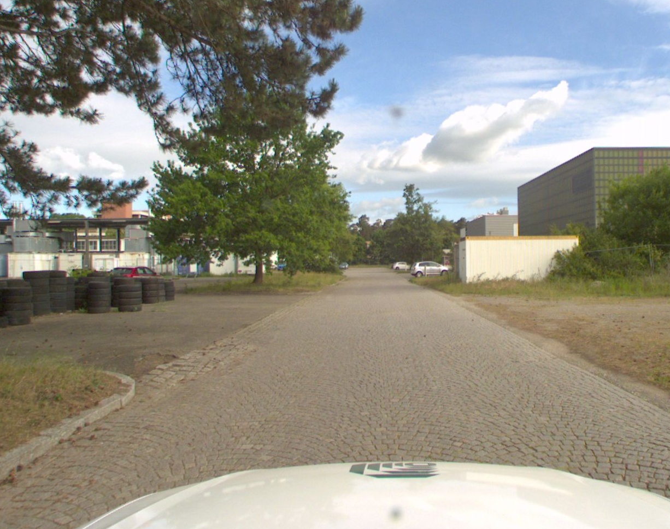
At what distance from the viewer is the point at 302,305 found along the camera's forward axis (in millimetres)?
20071

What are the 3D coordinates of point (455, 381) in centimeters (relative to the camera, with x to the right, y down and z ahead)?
(157, 147, 665)

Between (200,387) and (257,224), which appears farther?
(257,224)

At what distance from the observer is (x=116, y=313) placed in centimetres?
1700

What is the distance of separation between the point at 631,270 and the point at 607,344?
648 inches

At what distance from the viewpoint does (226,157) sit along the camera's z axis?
27.2m

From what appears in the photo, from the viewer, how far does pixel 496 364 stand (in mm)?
7598

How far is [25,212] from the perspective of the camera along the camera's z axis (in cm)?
1006

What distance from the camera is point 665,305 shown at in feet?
51.3

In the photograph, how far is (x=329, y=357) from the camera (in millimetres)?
8726

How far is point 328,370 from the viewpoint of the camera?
300 inches

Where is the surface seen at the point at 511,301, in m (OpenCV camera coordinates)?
(6.52, 1.33, 18.74)

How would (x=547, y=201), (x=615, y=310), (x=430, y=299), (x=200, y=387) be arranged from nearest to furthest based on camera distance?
(x=200, y=387), (x=615, y=310), (x=430, y=299), (x=547, y=201)

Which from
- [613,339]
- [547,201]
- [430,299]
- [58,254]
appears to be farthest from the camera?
[58,254]

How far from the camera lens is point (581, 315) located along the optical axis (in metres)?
13.8

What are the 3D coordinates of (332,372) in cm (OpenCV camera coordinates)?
(1, 150, 752)

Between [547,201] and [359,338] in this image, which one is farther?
[547,201]

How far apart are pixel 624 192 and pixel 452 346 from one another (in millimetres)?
27146

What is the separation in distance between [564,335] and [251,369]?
624cm

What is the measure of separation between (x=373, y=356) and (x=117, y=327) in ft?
24.5

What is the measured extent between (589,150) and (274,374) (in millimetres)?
41605

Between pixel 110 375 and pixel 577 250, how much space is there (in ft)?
82.6

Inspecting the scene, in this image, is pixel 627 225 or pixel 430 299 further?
pixel 627 225
